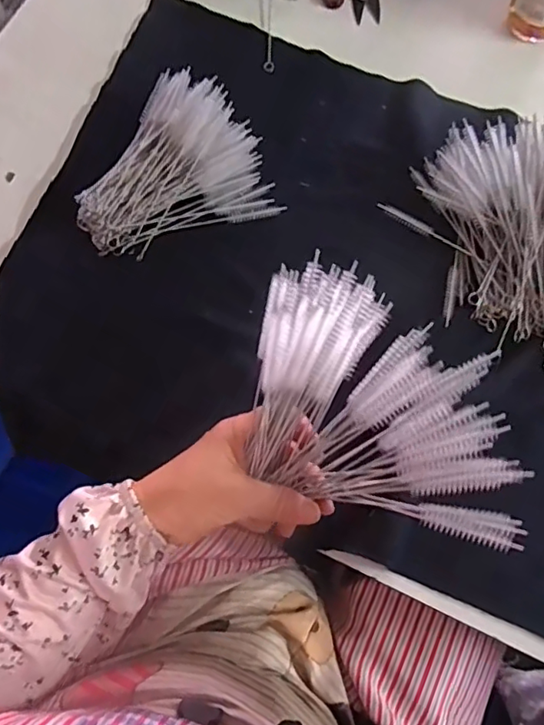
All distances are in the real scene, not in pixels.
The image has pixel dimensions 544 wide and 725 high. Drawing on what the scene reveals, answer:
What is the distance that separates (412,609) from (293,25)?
0.586 meters

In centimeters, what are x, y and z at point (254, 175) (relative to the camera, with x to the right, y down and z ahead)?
(-1.6, -17.3, 53.1)

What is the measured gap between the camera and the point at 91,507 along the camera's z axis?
12.97 inches

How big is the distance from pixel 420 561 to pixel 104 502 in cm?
24.9

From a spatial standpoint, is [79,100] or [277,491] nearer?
[277,491]

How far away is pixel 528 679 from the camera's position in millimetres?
975

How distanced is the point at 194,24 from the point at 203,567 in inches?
21.22

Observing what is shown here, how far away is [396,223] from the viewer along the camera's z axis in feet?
1.688

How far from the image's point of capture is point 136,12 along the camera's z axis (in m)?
0.607

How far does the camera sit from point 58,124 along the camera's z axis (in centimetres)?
55.7

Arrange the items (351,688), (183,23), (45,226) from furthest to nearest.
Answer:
1. (183,23)
2. (45,226)
3. (351,688)

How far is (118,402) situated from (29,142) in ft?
0.927

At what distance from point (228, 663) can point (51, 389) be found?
10.53 inches

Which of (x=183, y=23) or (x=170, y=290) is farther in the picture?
(x=183, y=23)

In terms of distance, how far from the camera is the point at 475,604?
0.414 metres

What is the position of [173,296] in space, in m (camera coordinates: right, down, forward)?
(-0.086, -0.056, 0.492)

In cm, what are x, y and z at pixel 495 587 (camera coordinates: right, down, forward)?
(17.1, 17.2, 41.4)

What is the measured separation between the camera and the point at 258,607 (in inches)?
18.61

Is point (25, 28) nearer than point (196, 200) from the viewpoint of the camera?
No

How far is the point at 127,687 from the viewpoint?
400 millimetres

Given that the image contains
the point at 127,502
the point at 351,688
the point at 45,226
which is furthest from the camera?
the point at 45,226

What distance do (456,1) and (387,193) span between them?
0.249 metres

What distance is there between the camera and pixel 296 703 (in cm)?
43.1
